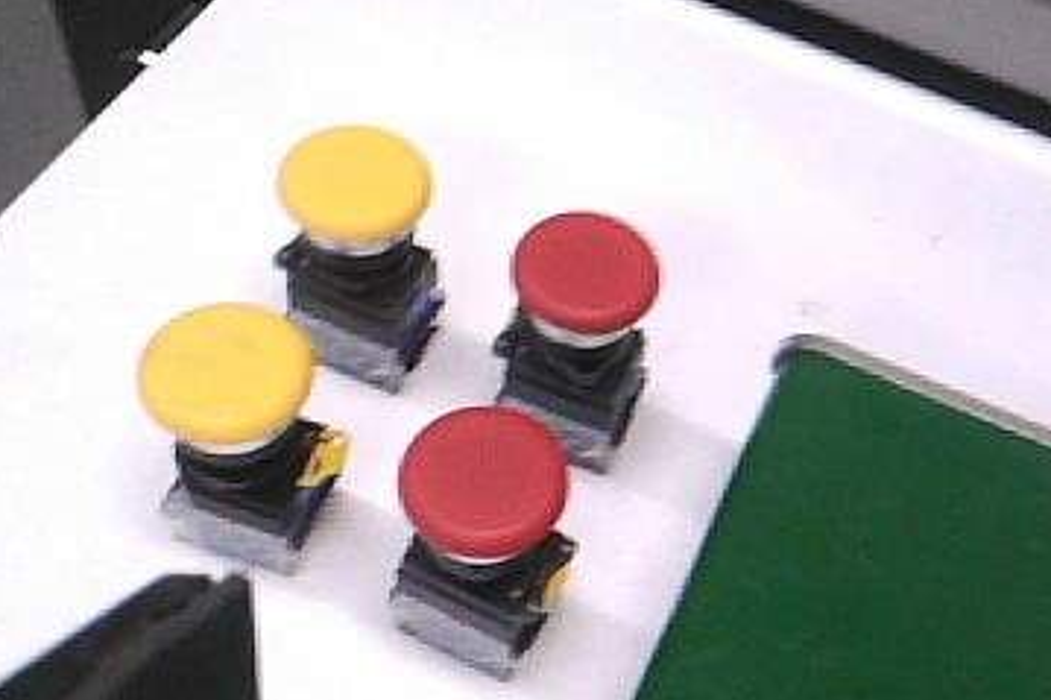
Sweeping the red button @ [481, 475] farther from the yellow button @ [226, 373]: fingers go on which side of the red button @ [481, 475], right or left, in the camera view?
left
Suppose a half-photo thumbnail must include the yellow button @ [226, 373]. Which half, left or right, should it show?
left
